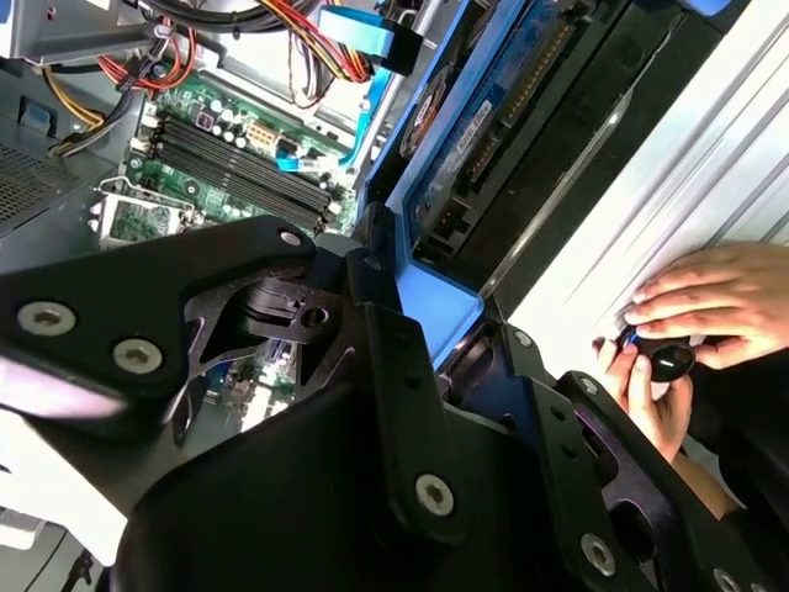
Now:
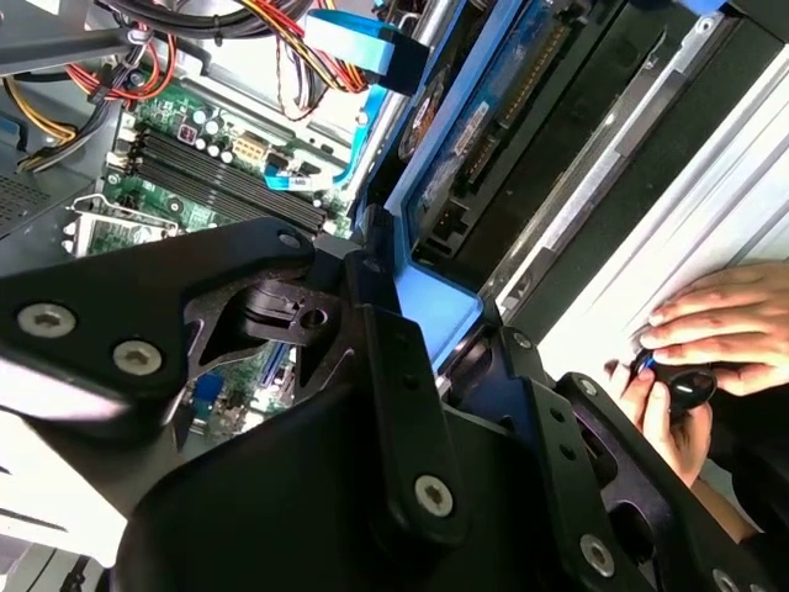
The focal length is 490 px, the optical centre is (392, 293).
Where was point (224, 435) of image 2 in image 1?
[235, 407]
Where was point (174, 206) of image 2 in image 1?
[191, 189]
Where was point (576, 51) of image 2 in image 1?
moved
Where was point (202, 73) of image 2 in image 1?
[219, 65]
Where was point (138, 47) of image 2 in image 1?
[162, 41]
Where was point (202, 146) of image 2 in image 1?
[218, 132]
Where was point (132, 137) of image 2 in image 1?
[154, 123]
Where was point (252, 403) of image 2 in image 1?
[260, 378]
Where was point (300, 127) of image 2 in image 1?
[307, 115]
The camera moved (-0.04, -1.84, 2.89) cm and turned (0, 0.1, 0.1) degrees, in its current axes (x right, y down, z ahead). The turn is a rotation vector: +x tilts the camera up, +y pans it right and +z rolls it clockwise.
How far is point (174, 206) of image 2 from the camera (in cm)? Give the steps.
In image 1: (191, 189)
Lens distortion: small
With the camera's turn undone = (191, 189) rotated by (0, -0.1, -0.1) degrees = (190, 189)
Disparity in y = 189 − 206 = -17 px
Pixels from centre = 189 − 293 = -104 px
Depth = (focal length × move down − pixels from centre × move ahead) ÷ disparity = (490 × (-1.84) − (-104) × 2.89) ÷ (-17) = (-901.6 − (-300.56)) ÷ (-17) = -601.04 ÷ (-17) = 35.4 cm
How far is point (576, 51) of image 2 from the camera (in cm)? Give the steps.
In image 1: it moved, so can't triangulate
Depth ≈ 11.4 cm
